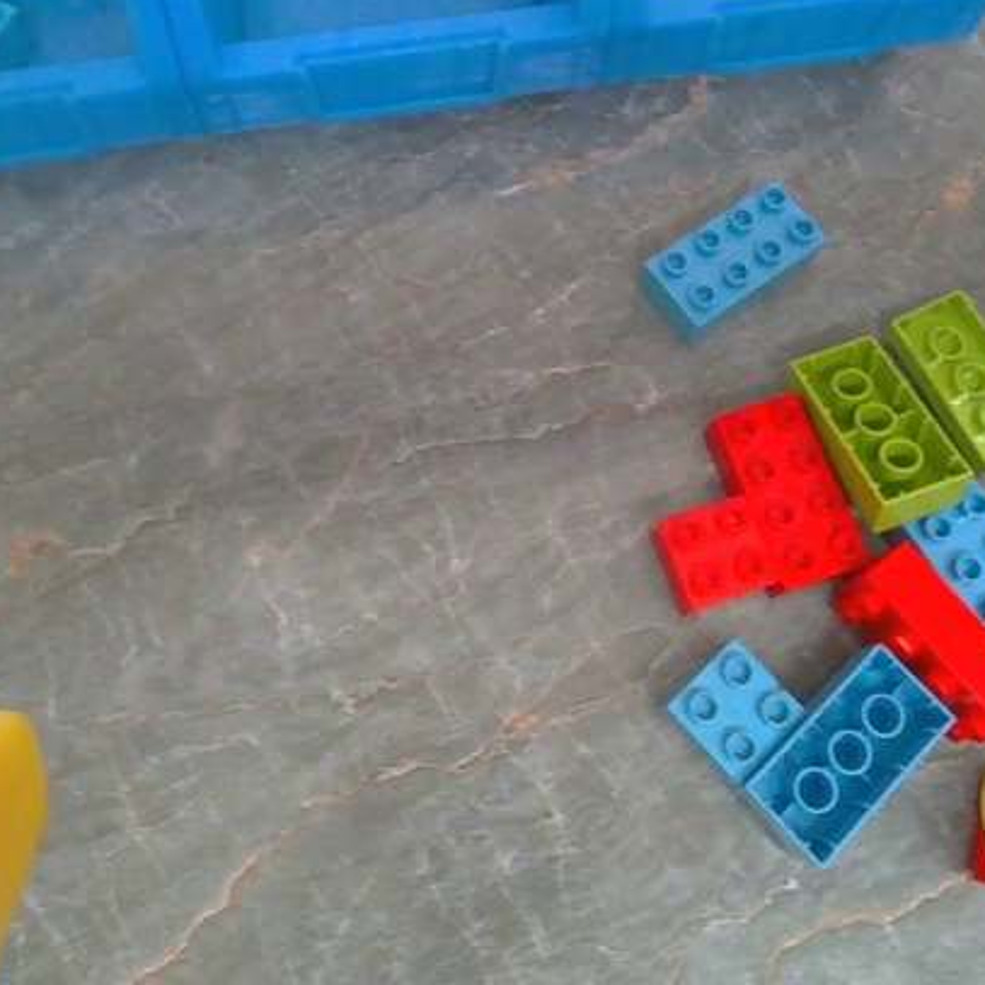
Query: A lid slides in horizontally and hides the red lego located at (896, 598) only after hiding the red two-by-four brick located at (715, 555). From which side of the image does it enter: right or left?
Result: Left
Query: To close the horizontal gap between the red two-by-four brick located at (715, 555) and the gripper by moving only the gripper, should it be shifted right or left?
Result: Right
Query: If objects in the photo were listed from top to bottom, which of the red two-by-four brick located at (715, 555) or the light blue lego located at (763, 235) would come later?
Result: The red two-by-four brick
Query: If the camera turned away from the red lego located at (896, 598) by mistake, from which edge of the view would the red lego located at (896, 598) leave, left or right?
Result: Right
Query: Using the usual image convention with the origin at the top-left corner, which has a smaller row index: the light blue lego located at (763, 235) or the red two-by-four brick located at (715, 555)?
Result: The light blue lego
